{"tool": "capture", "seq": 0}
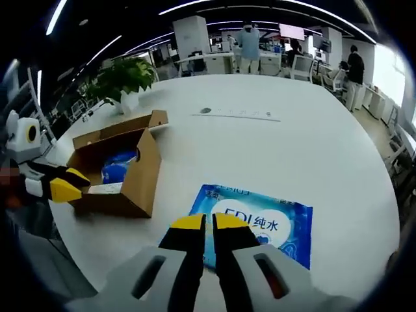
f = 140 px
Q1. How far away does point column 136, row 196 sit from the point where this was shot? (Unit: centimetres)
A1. 18.4

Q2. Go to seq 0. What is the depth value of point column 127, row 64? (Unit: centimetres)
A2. 45.2

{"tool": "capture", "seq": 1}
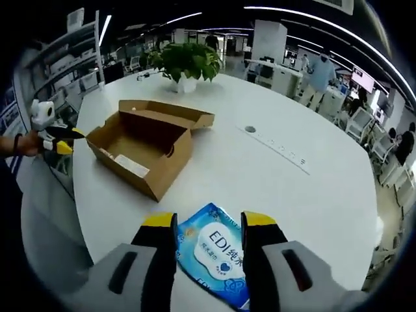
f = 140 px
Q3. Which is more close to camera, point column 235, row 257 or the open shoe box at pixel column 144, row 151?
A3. point column 235, row 257

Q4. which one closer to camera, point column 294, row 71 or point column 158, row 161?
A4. point column 158, row 161

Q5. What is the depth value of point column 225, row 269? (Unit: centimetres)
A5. 15.2

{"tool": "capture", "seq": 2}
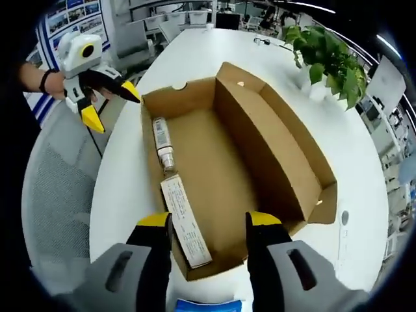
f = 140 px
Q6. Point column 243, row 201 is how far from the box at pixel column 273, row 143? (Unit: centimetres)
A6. 10.8

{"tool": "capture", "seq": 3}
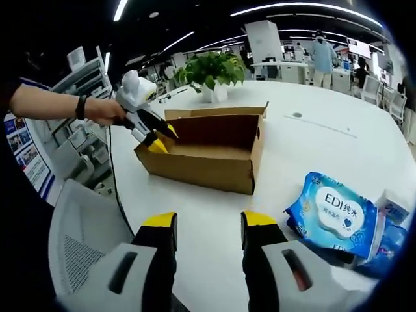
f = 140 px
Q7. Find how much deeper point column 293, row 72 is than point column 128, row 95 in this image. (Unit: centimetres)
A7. 191.7

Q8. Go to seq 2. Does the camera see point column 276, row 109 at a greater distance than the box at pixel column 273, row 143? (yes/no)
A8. Yes.

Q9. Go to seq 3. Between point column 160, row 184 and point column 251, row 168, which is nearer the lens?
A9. point column 251, row 168

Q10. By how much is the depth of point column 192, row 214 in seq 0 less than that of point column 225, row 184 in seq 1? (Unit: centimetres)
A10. 13.7

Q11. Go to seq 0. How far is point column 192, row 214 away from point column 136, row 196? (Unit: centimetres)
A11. 9.1

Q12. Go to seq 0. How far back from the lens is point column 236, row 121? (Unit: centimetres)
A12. 38.7

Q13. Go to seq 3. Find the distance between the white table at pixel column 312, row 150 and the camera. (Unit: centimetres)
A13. 27.2

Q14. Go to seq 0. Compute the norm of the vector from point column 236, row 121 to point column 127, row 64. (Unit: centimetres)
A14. 56.5

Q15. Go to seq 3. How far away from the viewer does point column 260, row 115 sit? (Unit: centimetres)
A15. 28.0

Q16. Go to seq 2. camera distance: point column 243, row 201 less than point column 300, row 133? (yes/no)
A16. Yes.

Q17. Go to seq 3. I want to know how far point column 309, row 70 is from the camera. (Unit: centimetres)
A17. 178.2

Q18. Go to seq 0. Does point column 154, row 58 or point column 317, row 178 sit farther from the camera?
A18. point column 154, row 58

